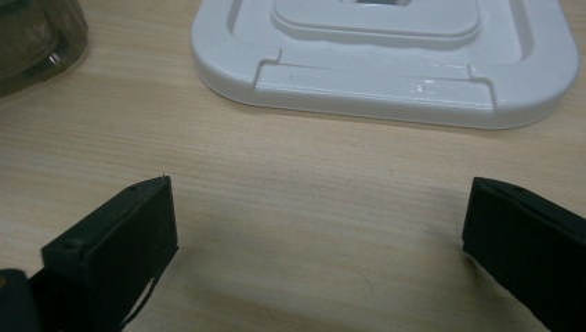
Point <447, 288> appears at a camera distance of 92 mm.
Point <241, 75> lies at a distance from point <422, 222> of about 88 mm.
Given point <326, 248> and point <35, 157>, the farther one from the lens is point <35, 157>.
The camera sees point <454, 316> at a depth of 88 mm.
Relative to the camera, point <49, 223> sits at a depth of 107 mm.
A string stretched from point <49, 223> to point <326, 248> would measure 99 mm.
Seen from the camera, point <422, 222> lies at a depth of 103 mm.
In the real scene, point <454, 316> and point <35, 157> are separated by 163 mm, point to point.
